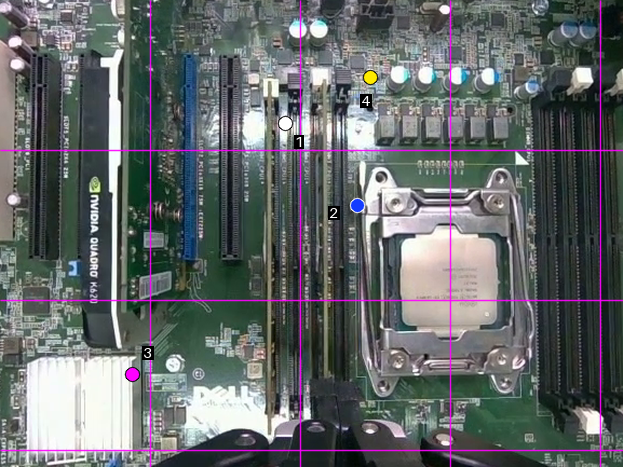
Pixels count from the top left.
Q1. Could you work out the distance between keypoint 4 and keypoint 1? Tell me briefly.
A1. Keypoint 4 and keypoint 1 sit about 4.6 centimetres from each other.

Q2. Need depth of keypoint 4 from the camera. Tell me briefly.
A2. Keypoint 4 lies at roughly 19.8 centimetres from the camera.

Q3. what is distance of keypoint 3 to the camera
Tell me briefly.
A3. Seen from the camera, keypoint 3 lies at a depth of 18.0 centimetres.

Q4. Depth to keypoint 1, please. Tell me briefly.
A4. The distance between the lens and keypoint 1 is 19.2 centimetres.

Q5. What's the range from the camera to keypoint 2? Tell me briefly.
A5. Keypoint 2 lies at roughly 19.4 centimetres from the camera.

